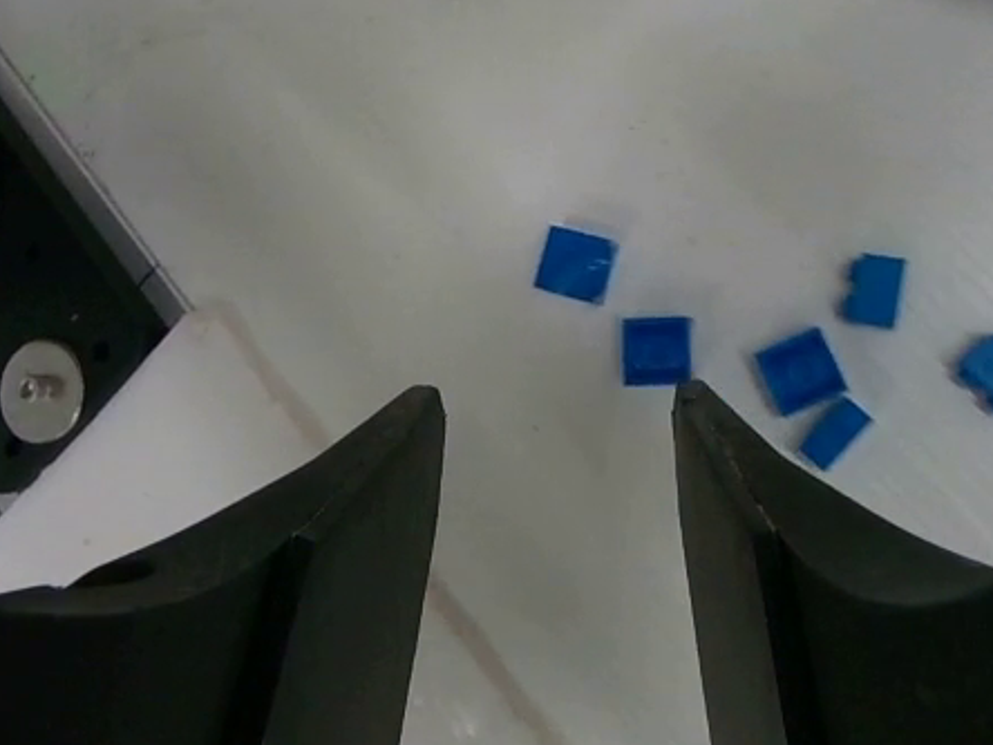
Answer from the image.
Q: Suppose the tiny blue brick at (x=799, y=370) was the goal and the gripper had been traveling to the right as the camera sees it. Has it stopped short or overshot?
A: Stopped short
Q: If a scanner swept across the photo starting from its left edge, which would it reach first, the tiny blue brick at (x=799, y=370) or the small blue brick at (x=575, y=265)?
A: The small blue brick
